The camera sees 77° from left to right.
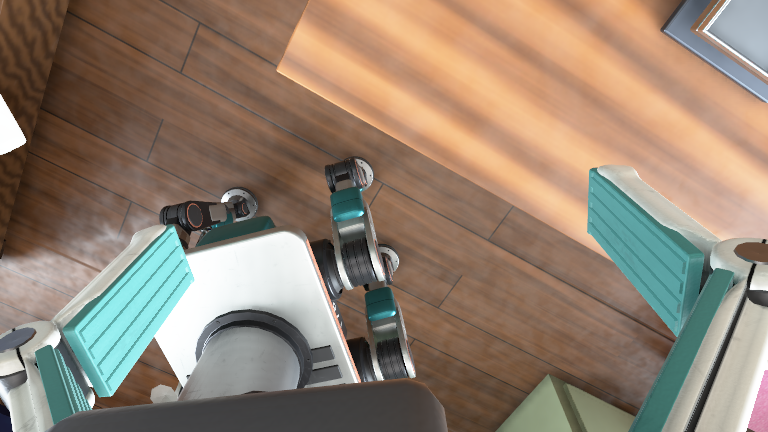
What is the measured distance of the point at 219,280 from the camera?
758mm

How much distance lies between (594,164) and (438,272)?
98.7cm

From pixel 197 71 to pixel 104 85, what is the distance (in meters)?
0.239

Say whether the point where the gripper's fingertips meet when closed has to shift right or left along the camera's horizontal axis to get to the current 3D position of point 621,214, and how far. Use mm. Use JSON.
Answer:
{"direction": "right", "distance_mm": 70}

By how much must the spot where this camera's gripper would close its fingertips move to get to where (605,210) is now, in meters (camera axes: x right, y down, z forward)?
(0.071, -0.005, -0.022)

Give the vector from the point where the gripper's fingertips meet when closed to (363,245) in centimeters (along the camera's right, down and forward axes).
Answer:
(-3.3, 4.6, 64.7)

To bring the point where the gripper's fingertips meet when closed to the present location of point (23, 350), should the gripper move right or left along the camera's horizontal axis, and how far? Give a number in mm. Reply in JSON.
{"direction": "left", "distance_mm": 83}

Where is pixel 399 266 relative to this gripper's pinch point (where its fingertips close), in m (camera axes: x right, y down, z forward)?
(0.046, 0.140, 1.204)

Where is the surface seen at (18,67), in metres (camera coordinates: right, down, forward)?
(-0.777, -0.316, 1.028)

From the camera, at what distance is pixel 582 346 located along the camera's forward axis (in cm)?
147.4

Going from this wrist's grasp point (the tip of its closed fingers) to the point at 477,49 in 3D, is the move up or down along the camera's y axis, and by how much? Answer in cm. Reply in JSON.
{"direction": "up", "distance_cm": 13.5}

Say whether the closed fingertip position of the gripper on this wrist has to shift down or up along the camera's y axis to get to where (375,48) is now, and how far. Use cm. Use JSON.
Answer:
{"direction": "up", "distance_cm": 13.6}

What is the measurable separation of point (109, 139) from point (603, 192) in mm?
1356

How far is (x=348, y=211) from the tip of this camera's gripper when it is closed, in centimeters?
69.9

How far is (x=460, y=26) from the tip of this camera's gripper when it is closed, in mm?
259

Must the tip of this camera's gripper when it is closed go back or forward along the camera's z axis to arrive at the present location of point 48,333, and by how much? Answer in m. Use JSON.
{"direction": "back", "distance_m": 0.053}

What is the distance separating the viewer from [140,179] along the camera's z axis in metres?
1.289

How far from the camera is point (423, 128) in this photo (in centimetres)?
40.8

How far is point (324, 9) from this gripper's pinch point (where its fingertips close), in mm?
261

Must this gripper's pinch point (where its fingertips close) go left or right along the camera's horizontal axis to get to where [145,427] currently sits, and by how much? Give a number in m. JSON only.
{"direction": "left", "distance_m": 0.016}
